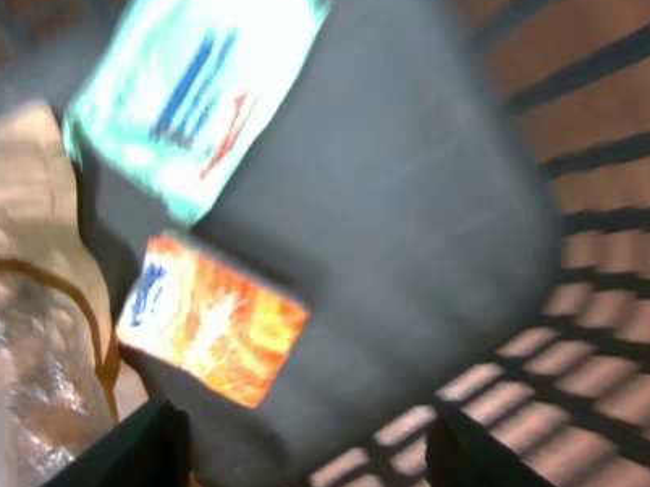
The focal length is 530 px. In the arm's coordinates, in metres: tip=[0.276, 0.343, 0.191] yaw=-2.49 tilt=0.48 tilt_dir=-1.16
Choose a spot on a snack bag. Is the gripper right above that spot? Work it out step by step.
Snack bag: pixel (207, 319)
Going straight down, the gripper lands at: (262, 323)
Offset right in the image: about -0.023 m
Offset up in the image: about 0.001 m
Image right, in the arm's axes = (cos(yaw), sin(yaw)) = (cos(-2.49), sin(-2.49)) = (-0.795, -0.606)
Image up, in the arm's axes = (-sin(yaw), cos(yaw)) = (0.606, -0.795)
Move = offset right * image right + offset up * image up = -0.023 * (-0.795, -0.606) + 0.001 * (0.606, -0.795) = (0.019, 0.013) m
Target = tip + move = (0.276, 0.343) + (0.019, 0.013) = (0.295, 0.356) m
Length of the move = sqrt(0.019^2 + 0.013^2) = 0.023 m
Lined up (within 0.02 m)? 0.023 >= 0.02, so no
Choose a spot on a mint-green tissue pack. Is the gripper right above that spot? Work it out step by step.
Mint-green tissue pack: pixel (170, 110)
Going straight down, the gripper lands at: (262, 323)
Offset right in the image: about -0.039 m
Offset up in the image: about 0.088 m
Image right, in the arm's axes = (cos(yaw), sin(yaw)) = (cos(-2.49), sin(-2.49)) = (-0.795, -0.606)
Image up, in the arm's axes = (-sin(yaw), cos(yaw)) = (0.606, -0.795)
Move = offset right * image right + offset up * image up = -0.039 * (-0.795, -0.606) + 0.088 * (0.606, -0.795) = (0.084, -0.046) m
Target = tip + move = (0.276, 0.343) + (0.084, -0.046) = (0.360, 0.297) m
Length of the move = sqrt(0.084^2 + (-0.046)^2) = 0.096 m
Lined up (within 0.02 m)? 0.096 >= 0.02, so no
